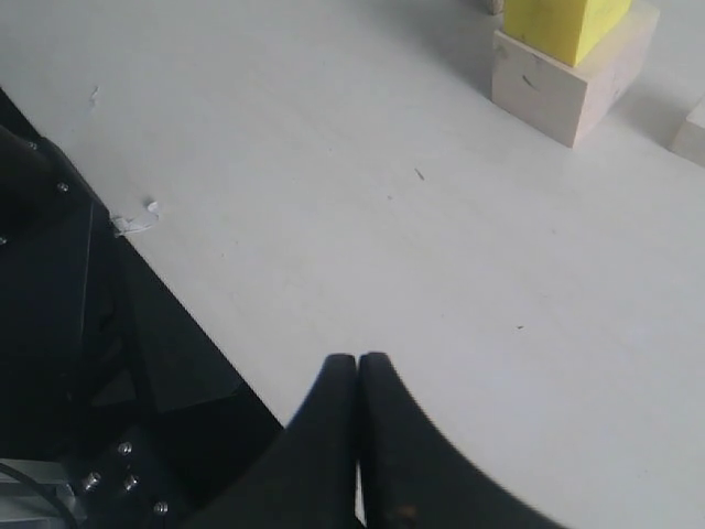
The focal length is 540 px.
<question>What's the depth to pixel (164, 356)?
[A] 243mm
[B] 499mm
[C] 349mm
[D] 715mm</question>
<answer>B</answer>
<question>Nearer to camera: pixel (529, 207), or pixel (97, 247)?
[A] pixel (97, 247)
[B] pixel (529, 207)</question>
<answer>B</answer>
<question>At what distance from the camera does pixel (555, 482) appear?
[A] 717mm
[B] 3124mm
[C] 343mm
[D] 1496mm</question>
<answer>C</answer>
